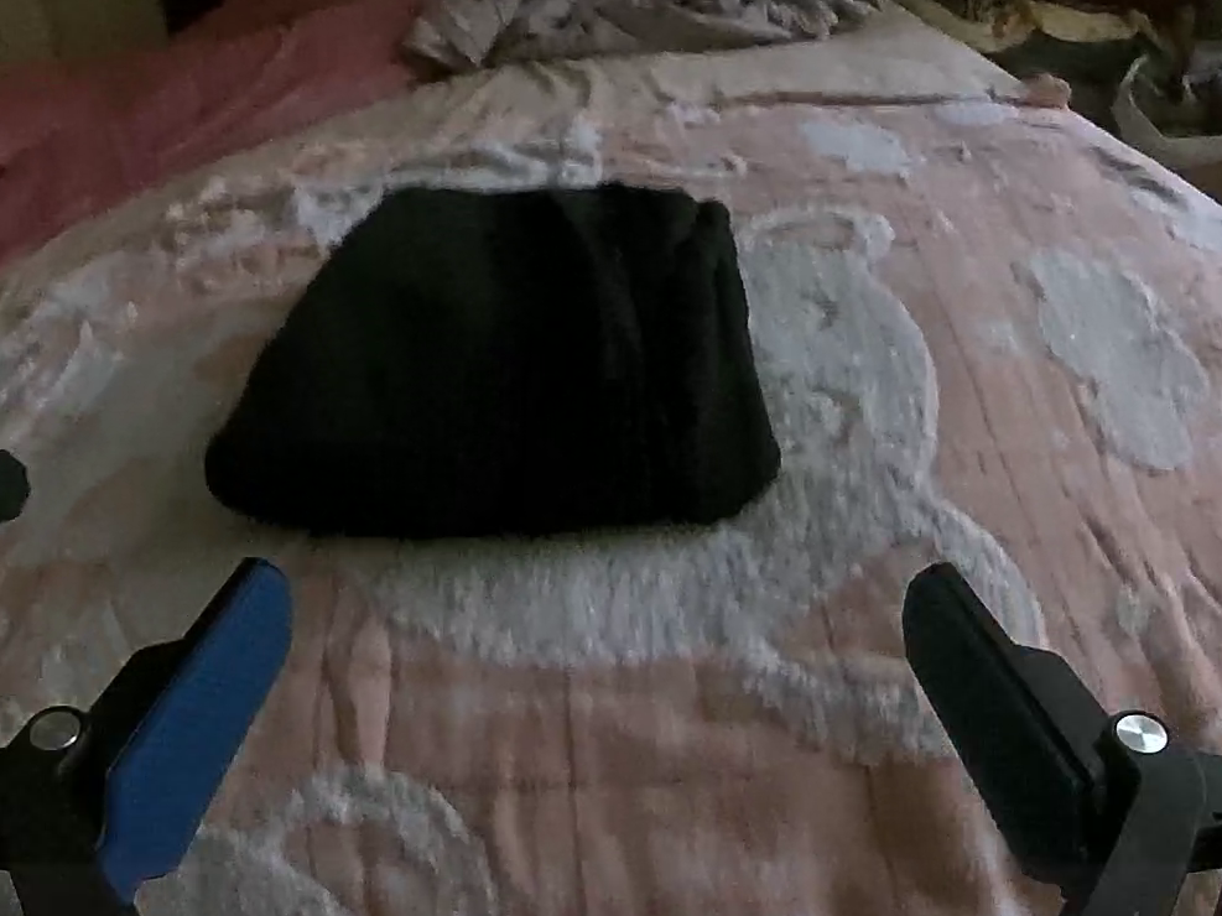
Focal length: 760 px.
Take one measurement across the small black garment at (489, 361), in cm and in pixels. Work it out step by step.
Real size ≈ 19.7 cm
Opposite edges: (254, 369), (752, 353)
Size in pixels = √((752 − 254)² + (369 − 353)²) = 498 px
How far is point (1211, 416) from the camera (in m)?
0.247
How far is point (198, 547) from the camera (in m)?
0.267
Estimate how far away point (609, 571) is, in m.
0.241
